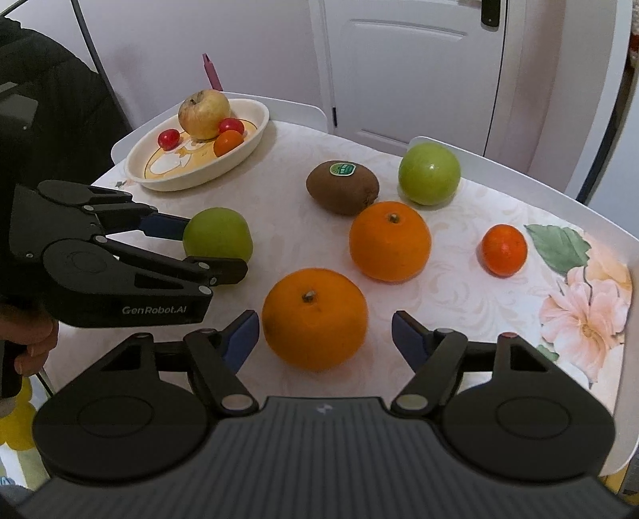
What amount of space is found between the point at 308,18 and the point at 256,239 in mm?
1280

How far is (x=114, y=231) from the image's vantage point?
0.168 m

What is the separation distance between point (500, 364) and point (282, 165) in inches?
11.47

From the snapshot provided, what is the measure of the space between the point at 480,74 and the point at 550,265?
0.972 m

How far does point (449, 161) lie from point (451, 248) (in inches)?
2.81

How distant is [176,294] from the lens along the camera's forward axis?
12.2 cm

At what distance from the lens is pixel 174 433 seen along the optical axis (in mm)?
43

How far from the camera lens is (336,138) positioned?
0.336 metres

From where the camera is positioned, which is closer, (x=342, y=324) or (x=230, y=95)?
(x=342, y=324)

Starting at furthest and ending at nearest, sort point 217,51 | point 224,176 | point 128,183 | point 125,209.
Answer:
point 217,51
point 128,183
point 224,176
point 125,209

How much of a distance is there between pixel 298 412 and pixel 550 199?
272 mm

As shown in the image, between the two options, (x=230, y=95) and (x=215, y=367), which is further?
(x=230, y=95)

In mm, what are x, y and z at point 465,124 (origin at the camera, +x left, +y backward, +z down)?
(-566, -1025, -482)

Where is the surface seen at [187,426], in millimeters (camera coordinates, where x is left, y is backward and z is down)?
(26, -46, 35)

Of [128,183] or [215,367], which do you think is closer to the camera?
[215,367]

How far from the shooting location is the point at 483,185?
253mm

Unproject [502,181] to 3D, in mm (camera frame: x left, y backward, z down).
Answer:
(-167, -238, -59)

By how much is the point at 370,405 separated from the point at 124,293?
10.1cm

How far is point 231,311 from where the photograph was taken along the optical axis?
207 millimetres

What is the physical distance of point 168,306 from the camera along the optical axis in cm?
12.0

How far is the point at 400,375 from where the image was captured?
0.543 ft

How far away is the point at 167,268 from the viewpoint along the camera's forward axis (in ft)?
0.457

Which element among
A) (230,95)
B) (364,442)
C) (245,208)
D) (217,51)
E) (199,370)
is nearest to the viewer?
(364,442)
